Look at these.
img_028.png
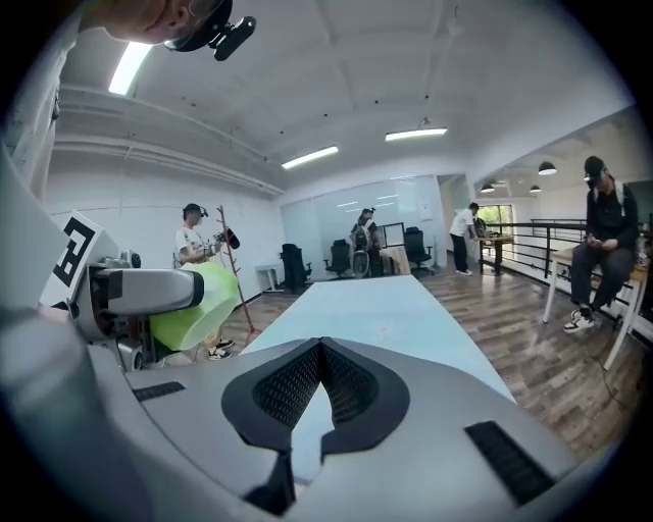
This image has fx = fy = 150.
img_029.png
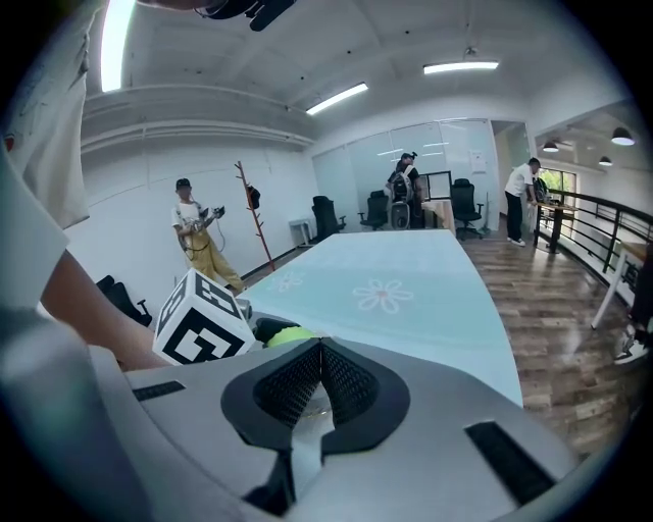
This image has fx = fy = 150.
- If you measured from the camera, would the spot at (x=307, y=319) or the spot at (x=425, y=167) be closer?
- The spot at (x=307, y=319)
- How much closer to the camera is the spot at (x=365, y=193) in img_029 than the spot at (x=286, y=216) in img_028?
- 2.5 feet
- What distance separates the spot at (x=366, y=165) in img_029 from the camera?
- 9.9 feet
